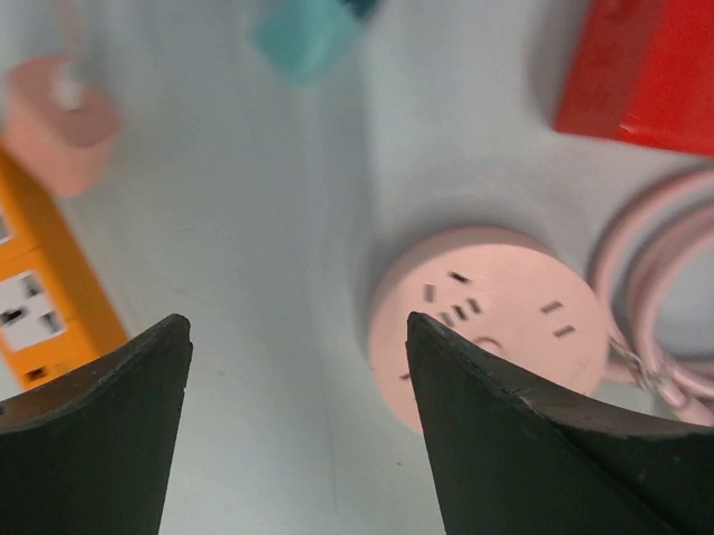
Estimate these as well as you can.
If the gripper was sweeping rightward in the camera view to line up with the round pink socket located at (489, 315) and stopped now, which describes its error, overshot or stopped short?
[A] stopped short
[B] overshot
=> A
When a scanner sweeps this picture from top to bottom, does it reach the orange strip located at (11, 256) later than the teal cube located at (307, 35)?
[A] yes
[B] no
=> A
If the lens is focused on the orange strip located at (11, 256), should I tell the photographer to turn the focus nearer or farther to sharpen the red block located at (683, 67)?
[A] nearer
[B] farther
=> A
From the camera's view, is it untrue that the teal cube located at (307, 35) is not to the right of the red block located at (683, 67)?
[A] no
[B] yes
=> A
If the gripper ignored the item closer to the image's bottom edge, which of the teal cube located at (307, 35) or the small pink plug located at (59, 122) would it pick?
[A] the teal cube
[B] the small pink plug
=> A
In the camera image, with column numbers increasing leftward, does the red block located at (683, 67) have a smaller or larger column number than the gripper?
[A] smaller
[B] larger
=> A
